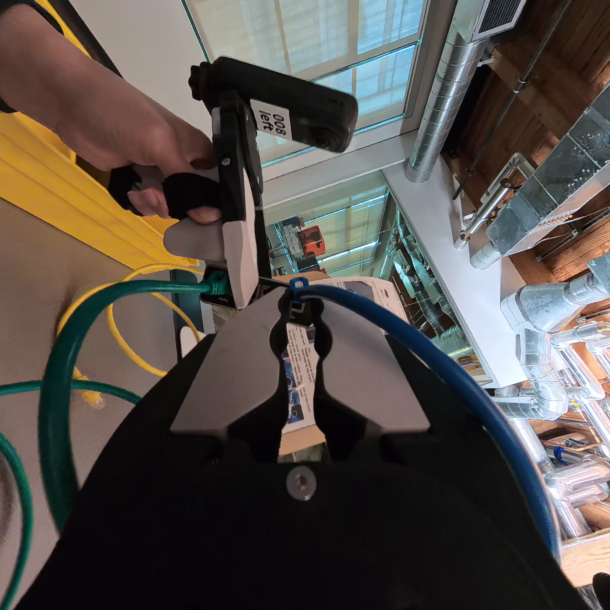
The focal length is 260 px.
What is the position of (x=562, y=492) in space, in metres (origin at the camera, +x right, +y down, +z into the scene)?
(2.300, 1.678, 2.286)

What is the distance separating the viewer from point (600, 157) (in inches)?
55.89

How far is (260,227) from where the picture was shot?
0.753 feet

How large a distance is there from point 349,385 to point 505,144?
386.6 centimetres

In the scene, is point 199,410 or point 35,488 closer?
point 199,410

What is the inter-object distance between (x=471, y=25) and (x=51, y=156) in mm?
2799

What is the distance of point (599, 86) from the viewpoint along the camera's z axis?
187.4cm

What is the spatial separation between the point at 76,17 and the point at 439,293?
14.347ft

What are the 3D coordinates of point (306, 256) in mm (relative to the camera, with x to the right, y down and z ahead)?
(31, -865, 4569)

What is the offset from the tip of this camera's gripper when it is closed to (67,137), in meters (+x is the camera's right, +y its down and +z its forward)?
(-0.148, -0.099, 0.016)

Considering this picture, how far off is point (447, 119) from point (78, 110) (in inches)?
132.38

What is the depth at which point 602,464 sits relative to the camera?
2.33m

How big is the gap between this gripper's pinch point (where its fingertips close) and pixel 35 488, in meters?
0.30

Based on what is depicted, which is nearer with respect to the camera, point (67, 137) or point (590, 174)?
point (67, 137)

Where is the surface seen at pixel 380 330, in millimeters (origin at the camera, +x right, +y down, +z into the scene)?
(29, 10, 97)

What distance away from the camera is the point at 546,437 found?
128.96 inches

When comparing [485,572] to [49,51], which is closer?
[485,572]

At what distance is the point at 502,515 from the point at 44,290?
412mm

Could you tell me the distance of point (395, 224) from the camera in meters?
4.33

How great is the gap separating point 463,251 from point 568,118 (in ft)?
4.25

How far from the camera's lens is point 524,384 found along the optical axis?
2.92 m

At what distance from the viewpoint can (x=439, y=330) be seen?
14.225 ft

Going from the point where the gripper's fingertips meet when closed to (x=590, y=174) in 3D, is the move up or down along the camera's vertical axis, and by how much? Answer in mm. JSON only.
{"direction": "up", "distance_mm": 754}

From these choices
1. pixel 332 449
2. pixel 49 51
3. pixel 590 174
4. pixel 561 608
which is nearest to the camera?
pixel 561 608

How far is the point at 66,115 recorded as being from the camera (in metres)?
0.15

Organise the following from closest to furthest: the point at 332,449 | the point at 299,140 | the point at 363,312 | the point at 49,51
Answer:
the point at 363,312, the point at 332,449, the point at 49,51, the point at 299,140

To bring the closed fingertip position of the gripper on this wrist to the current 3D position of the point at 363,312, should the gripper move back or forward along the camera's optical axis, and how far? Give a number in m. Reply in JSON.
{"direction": "back", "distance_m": 0.061}
